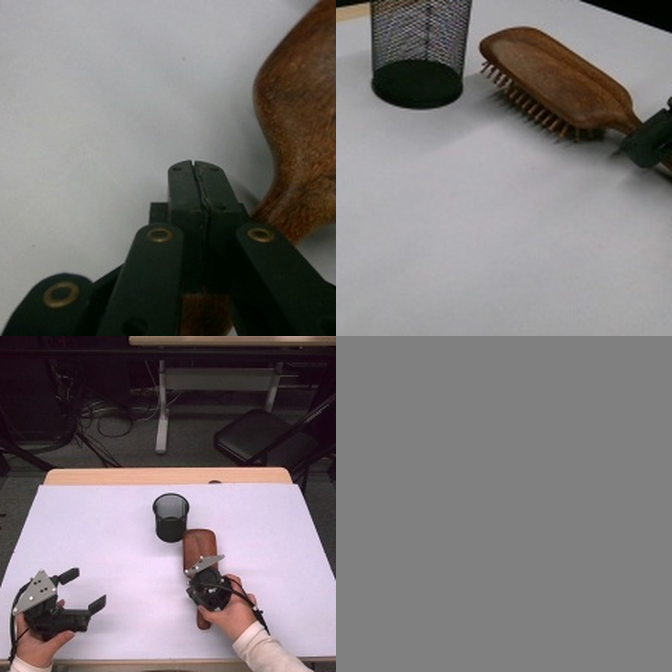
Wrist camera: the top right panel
the hairbrush @ [549, 73] z-depth (centimetres) ... 32.8
the cup @ [419, 32] distance to camera (centimetres) ... 29.7
estimated depth of pixel [659, 252] (centimetres) ... 25.8
pixel [663, 278] or pixel [643, 152] nearer camera ... pixel [663, 278]
